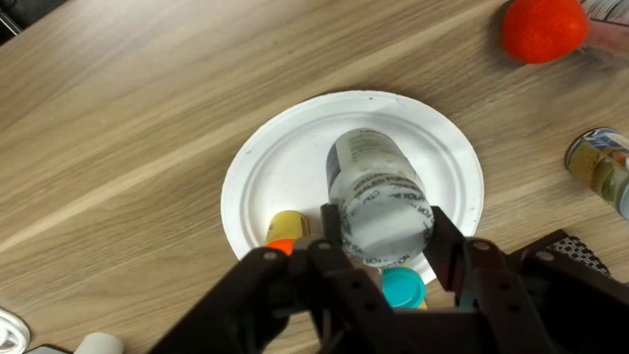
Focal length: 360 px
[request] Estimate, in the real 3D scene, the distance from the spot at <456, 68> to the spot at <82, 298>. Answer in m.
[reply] ~0.420 m
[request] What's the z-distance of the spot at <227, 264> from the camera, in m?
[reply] ~0.357 m
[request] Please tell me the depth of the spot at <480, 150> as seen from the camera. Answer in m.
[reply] ~0.296 m
